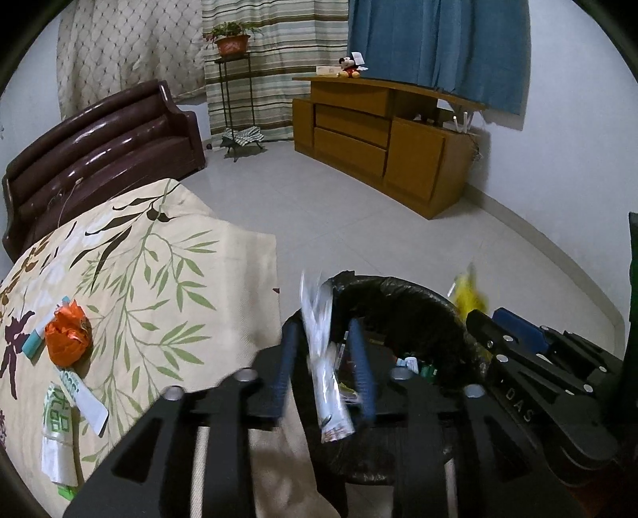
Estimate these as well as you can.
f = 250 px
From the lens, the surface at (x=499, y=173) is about 118.2 cm away.
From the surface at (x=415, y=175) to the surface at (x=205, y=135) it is 213.3 cm.
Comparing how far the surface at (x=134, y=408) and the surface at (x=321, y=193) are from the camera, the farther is the surface at (x=321, y=193).
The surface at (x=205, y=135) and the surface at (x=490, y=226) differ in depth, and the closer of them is the surface at (x=490, y=226).
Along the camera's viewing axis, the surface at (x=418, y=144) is 103.2 cm out.
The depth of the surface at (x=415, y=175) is 116.1 cm.
